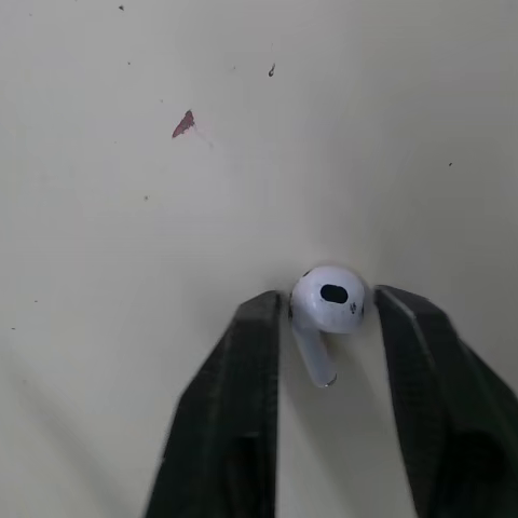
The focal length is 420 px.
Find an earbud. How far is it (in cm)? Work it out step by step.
Position in the image: (327, 299)
Edges: (303, 359), (343, 269)
Size in pixels = sqrt((343 - 303)^2 + (359 - 269)^2) = 98 px
Actual size: about 2.3 cm
Distance from the camera = focal length * actual size / size in pixels = 420 * 2.3 / 98 = 9.9 cm
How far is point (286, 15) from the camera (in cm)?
9.0
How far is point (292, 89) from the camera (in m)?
0.092
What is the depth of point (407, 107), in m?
0.091
